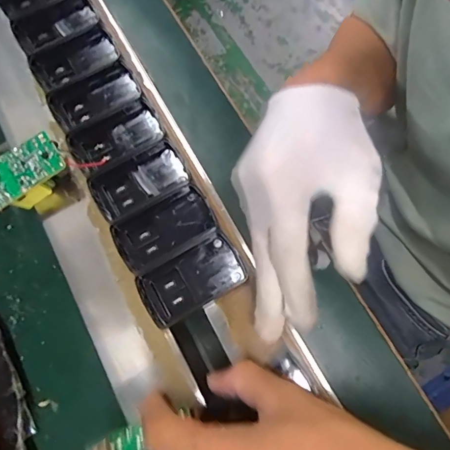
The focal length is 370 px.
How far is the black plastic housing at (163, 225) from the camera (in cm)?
26.7
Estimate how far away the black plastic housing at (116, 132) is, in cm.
29.0
